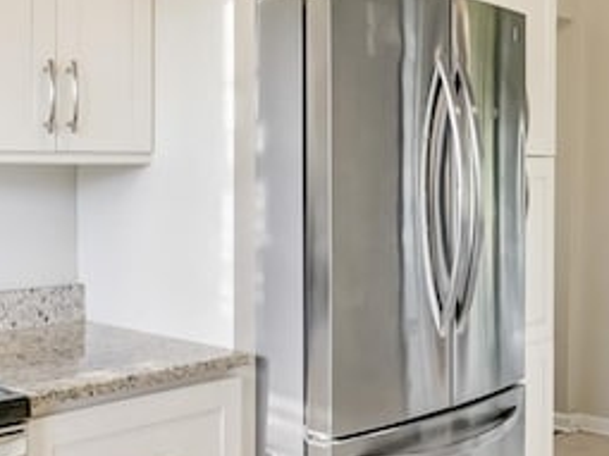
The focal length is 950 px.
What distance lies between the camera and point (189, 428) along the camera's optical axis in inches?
84.0

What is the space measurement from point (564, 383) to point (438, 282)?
2.97 meters

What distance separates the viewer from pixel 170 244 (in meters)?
2.37

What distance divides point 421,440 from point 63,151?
113cm

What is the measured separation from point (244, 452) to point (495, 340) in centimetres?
80

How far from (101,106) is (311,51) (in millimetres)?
528

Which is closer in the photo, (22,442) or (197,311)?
(22,442)

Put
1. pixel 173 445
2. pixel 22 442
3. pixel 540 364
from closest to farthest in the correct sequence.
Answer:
pixel 22 442 < pixel 173 445 < pixel 540 364

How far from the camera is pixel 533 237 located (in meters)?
3.41

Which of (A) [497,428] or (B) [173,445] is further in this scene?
(A) [497,428]

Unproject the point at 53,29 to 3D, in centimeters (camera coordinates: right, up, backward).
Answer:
(-59, 47, -217)

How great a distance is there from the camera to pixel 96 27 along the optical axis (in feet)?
7.41

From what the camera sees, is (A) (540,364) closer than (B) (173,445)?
No

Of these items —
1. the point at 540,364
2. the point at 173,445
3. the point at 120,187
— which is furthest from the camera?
the point at 540,364

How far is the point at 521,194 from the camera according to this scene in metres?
2.85

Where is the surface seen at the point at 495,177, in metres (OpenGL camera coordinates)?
(0.50, 0.14, -2.68)

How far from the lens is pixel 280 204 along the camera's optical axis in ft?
7.33

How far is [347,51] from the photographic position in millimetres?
2174

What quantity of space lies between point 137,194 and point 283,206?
0.44 metres

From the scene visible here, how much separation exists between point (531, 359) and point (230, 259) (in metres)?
1.52

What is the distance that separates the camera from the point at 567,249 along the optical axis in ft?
16.8

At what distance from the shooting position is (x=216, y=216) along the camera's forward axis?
2.28 meters

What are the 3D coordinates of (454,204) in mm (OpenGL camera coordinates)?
(371, 63, -2499)
